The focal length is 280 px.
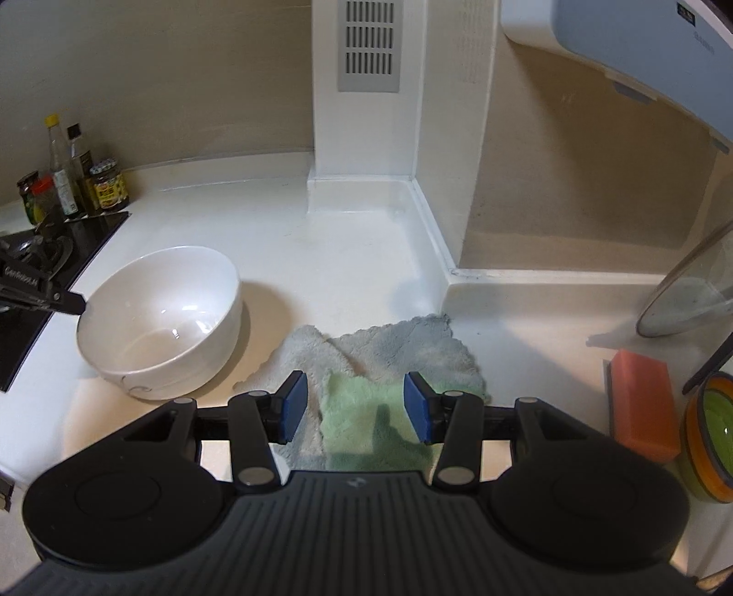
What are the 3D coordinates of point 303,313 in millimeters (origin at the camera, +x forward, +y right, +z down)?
(287, -56, 7)

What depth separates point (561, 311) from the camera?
278 millimetres

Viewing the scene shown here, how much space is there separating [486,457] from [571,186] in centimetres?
23.4

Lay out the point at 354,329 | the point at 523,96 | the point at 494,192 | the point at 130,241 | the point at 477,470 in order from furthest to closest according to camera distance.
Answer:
the point at 130,241 → the point at 354,329 → the point at 494,192 → the point at 523,96 → the point at 477,470

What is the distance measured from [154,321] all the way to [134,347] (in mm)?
38

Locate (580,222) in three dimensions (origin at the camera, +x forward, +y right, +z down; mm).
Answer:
(214, 213, -81)

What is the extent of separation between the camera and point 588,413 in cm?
19.9

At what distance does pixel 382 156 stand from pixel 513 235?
258mm

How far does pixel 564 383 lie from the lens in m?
0.226

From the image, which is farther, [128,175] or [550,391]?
[128,175]

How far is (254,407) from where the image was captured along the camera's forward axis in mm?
84

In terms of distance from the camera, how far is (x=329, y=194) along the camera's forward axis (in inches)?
16.97

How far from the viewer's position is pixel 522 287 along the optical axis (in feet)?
0.824

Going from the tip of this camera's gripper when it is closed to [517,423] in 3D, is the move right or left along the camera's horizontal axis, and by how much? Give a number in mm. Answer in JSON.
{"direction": "right", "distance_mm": 49}

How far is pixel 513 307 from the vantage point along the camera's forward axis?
10.52 inches

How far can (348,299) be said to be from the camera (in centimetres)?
30.6

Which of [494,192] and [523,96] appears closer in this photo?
[523,96]

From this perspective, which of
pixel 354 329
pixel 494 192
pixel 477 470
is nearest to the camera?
pixel 477 470

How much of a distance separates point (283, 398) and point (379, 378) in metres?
0.140

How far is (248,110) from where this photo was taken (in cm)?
42.5

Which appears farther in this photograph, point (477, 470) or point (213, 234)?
point (213, 234)

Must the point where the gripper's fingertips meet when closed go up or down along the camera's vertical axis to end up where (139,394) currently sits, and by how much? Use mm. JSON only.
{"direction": "down", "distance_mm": 35}

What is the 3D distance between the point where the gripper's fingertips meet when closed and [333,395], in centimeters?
8.9

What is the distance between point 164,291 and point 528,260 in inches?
14.75

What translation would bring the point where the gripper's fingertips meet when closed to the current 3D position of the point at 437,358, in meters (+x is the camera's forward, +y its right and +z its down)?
(0.111, 0.065, 0.008)

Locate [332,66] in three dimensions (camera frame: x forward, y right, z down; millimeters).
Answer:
(299, -38, -330)

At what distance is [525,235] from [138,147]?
0.710 metres
